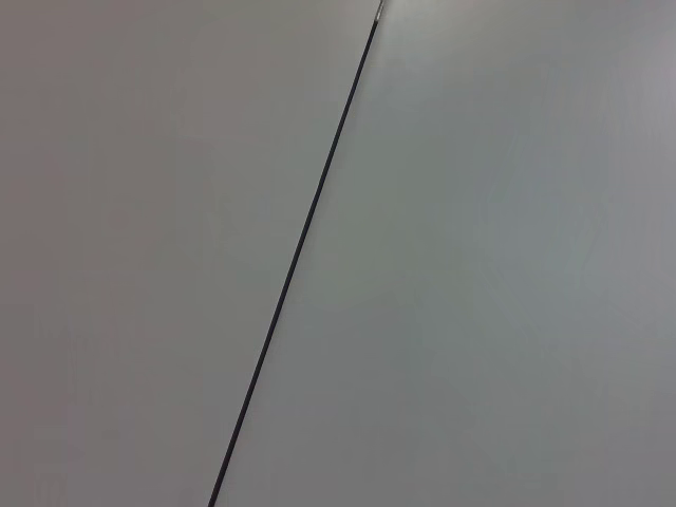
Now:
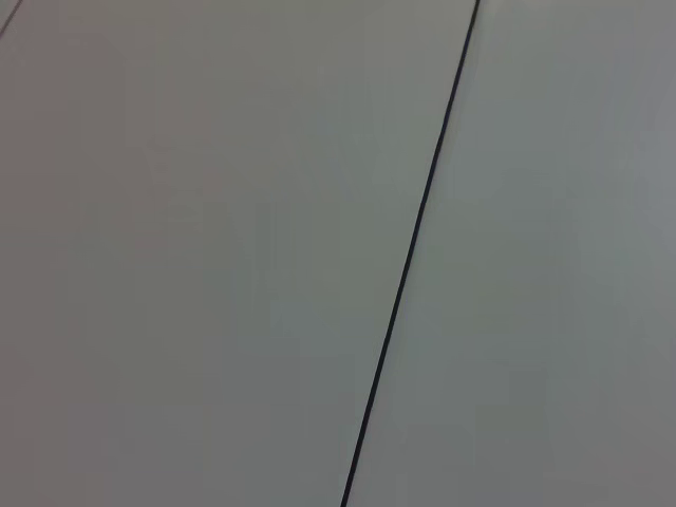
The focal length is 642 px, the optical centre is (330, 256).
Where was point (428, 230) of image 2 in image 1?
[299, 290]
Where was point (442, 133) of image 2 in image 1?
[320, 195]
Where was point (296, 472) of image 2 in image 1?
out of view
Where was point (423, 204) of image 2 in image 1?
[296, 263]
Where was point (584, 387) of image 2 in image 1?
[441, 457]
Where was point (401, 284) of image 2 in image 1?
[268, 345]
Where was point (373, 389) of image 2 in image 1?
[229, 456]
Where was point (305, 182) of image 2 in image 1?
[175, 232]
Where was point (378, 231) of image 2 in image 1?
[248, 288]
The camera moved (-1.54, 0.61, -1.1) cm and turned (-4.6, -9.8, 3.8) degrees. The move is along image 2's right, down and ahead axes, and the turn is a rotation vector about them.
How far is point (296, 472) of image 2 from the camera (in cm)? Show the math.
In image 1: out of view, so can't triangulate
Depth ≈ 44.4 cm
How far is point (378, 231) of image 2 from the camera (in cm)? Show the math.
In image 1: (248, 288)
Lens distortion: small
With the camera's turn undone = (248, 288) rotated by (4.6, 9.8, -3.8) degrees = (359, 238)
Disparity in x = 359 − 378 = -19 px
Pixels from centre = 359 − 330 = 29 px
Depth = (focal length × move right − pixels from centre × move ahead) / disparity = (642 × (-1.54) − 29 × (-1.1)) / (-19) = (-988.68 − (-31.9)) / (-19) = -956.78 / (-19) = 50.4 cm
